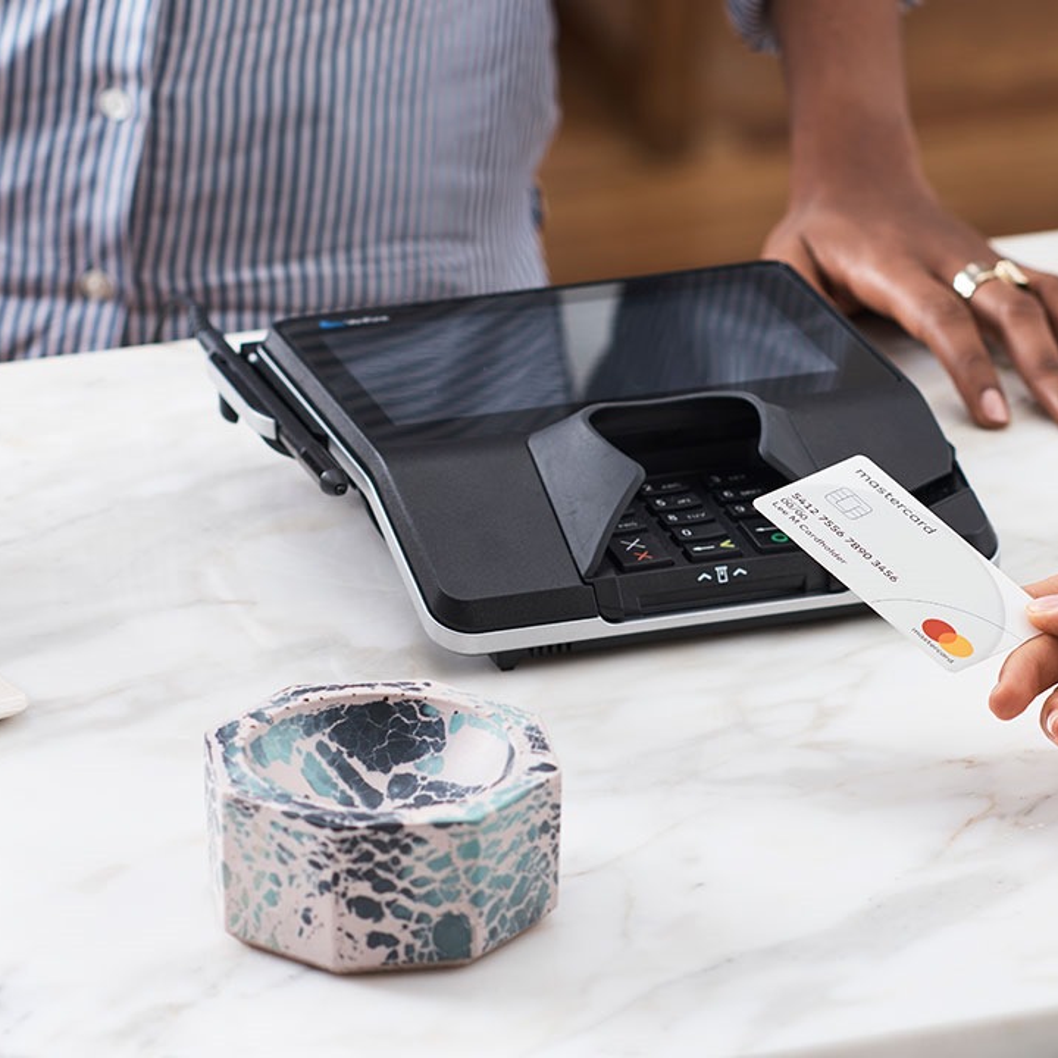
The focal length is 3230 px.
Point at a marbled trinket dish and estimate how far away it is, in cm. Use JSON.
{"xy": [384, 825], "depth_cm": 97.3}
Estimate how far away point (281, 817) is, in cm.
97.9
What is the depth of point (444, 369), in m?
1.299
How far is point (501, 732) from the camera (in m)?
1.028
